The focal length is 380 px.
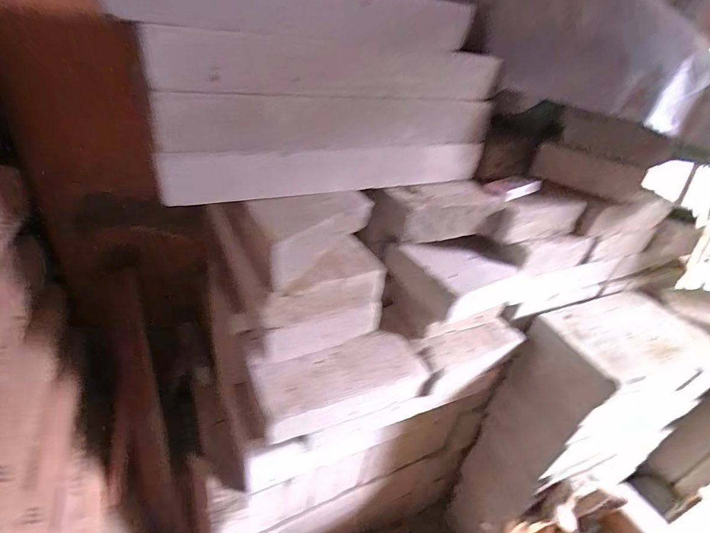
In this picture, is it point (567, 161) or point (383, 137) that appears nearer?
point (383, 137)

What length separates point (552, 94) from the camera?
0.717m

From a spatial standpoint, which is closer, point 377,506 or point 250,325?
point 250,325

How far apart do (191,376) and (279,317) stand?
60.0cm

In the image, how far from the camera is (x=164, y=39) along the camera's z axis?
0.487m

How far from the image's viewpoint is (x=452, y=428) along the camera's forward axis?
108.5cm

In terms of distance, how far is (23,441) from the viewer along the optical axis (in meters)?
0.501

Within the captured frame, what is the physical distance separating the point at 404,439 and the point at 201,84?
35.20 inches

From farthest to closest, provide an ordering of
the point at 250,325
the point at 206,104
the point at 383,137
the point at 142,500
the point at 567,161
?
the point at 142,500 > the point at 567,161 > the point at 250,325 > the point at 383,137 > the point at 206,104

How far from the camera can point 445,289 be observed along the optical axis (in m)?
0.690

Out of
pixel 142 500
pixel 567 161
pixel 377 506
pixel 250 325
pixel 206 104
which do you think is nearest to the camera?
pixel 206 104

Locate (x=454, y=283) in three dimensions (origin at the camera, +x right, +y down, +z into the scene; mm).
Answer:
(177, 31, 692)

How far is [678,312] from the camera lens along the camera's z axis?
0.941 meters

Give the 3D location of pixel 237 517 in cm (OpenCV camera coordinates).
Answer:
(-24.8, 52.4, 77.7)

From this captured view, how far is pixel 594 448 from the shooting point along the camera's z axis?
3.224 ft

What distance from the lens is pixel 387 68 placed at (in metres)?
0.588

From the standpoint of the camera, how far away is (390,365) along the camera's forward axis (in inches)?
27.74

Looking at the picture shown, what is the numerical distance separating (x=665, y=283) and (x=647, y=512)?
34.16 inches

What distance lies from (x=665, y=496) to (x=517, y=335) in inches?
40.75

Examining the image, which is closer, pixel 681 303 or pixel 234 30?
pixel 234 30

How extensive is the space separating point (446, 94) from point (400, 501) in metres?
1.164

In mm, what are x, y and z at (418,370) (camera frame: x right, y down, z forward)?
(117, 194, 718)

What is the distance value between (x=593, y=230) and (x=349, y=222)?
1.775 ft
